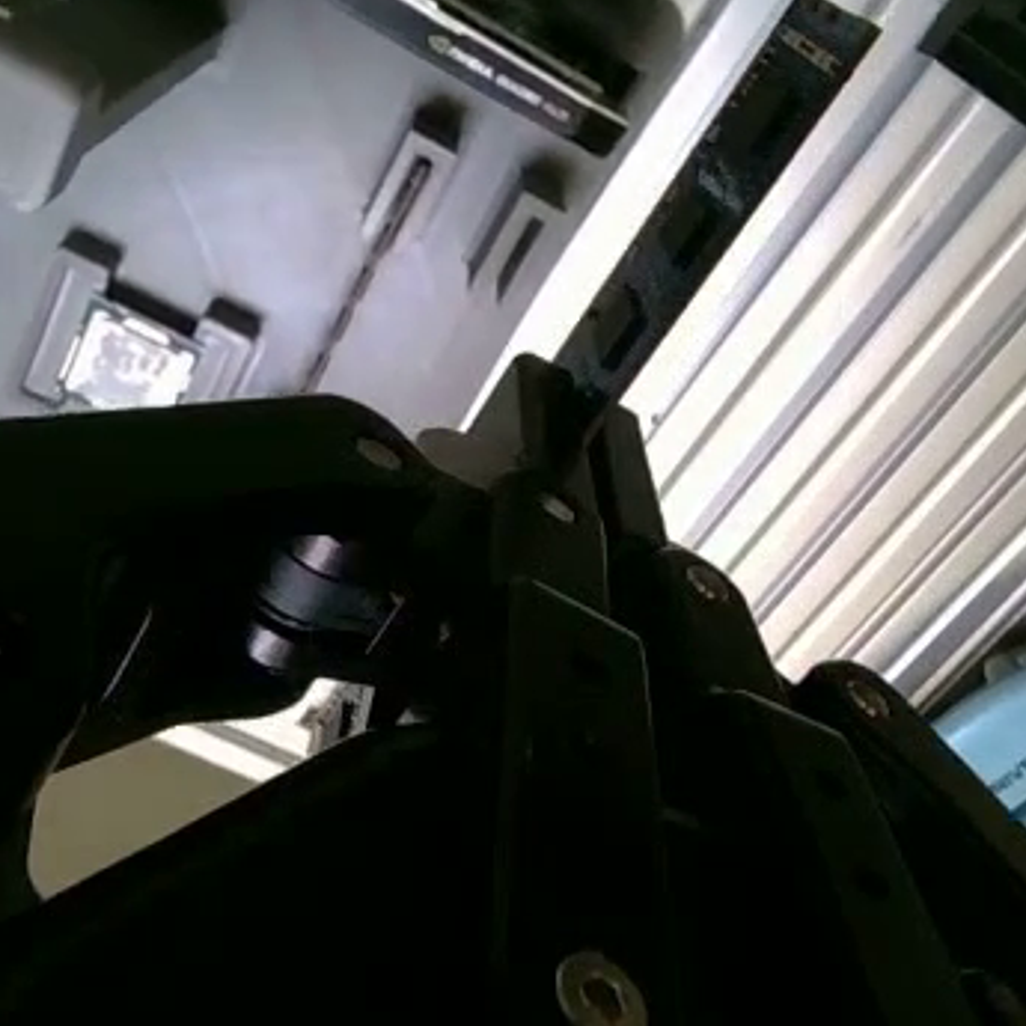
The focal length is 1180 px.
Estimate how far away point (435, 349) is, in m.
0.377
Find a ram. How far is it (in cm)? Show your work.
Position in the image: (730, 191)
Edge pixels: (592, 380), (840, 8)
Size in pixels = √((840 - 592)² + (380 - 8)²) = 447 px
Physical size ≈ 5.2 cm
Depth = focal length × physical size / size in pixels = 1180 × 5.2 / 447 = 13.7 cm
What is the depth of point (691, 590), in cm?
12.1
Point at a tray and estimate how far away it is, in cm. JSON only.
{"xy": [242, 162], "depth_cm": 34.6}
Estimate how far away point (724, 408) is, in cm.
39.3
